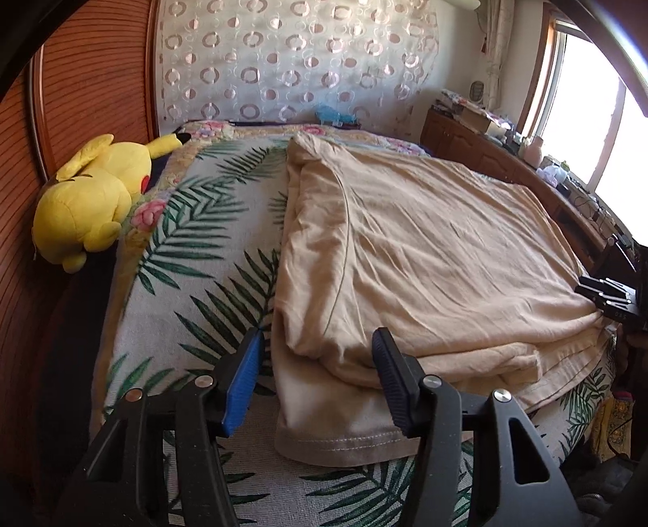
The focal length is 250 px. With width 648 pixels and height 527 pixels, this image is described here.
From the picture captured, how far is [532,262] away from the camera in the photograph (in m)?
0.220

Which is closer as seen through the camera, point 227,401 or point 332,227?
point 227,401

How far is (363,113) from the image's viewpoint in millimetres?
1746

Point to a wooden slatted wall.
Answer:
(81, 81)

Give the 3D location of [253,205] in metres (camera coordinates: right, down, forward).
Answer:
(-0.056, -0.058, 0.210)

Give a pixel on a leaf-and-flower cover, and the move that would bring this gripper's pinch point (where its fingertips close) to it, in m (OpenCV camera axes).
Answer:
(195, 251), offset (-0.087, -0.049, 0.033)

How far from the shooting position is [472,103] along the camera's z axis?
130.2 centimetres

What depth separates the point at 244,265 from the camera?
6.38 inches

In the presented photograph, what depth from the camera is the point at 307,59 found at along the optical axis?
138.0 centimetres

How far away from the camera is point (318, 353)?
111mm

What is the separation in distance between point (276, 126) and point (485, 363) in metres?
1.443

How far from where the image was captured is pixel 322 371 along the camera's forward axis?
11.2 cm

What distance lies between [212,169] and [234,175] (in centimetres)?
3.4

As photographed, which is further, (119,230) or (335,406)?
(119,230)

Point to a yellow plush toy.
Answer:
(89, 199)

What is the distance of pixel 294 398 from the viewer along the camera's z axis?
100 mm

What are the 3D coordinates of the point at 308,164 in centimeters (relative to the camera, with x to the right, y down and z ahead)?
(-0.9, -10.6, 23.1)

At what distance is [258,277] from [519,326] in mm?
193

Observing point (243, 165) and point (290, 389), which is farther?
point (243, 165)

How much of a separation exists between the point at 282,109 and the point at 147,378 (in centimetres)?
205.5

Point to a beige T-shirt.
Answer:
(425, 251)
